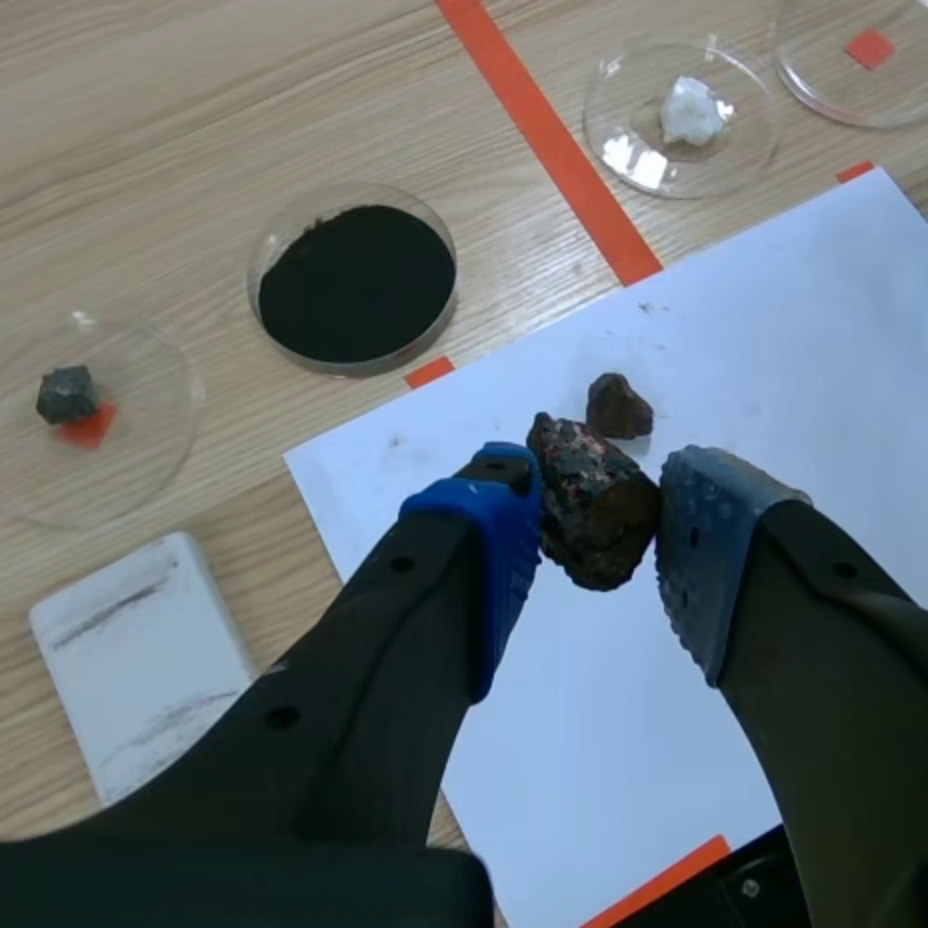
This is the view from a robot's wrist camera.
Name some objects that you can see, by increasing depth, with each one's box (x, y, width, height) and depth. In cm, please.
- red plastic object: [58, 402, 58, 48]; 31.1 cm
- clear glass dish: [246, 184, 212, 192]; 32.1 cm
- dish of black powder: [258, 206, 198, 158]; 33.1 cm
- white mineral chunk: [660, 76, 66, 70]; 34.9 cm
- clear glass dish: [584, 36, 194, 162]; 37.0 cm
- red plastic object: [846, 28, 48, 42]; 37.9 cm

